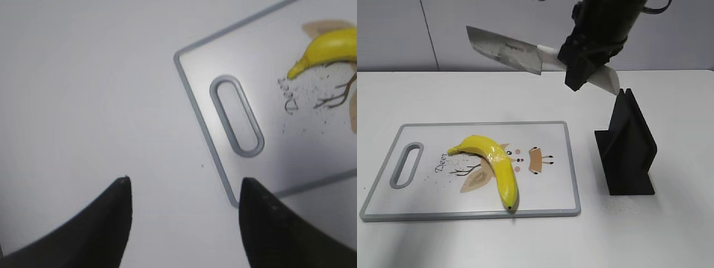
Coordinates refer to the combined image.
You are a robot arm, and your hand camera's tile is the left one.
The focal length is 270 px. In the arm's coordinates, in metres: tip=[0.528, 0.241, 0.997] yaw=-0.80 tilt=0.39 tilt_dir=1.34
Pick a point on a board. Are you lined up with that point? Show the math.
Board: at (268, 114)
Going straight down, the gripper lands at: (222, 146)
Offset right in the image ≈ 0.054 m
Offset up in the image ≈ 0.041 m
Image right, in the arm's axes = (cos(yaw), sin(yaw)) = (cos(-0.80), sin(-0.80)) = (0.697, -0.717)
Image up, in the arm's axes = (-sin(yaw), cos(yaw)) = (0.717, 0.697)
Move = offset right × image right + offset up × image up = 0.054 × (0.697, -0.717) + 0.041 × (0.717, 0.697) = (0.067, -0.010) m
Goal = tip + move = (0.528, 0.241) + (0.067, -0.010) = (0.595, 0.231) m
Length of the move = √(0.067² + (-0.010)²) = 0.068 m
Lined up (within 0.02 m)? 0.068 ≥ 0.02, so no
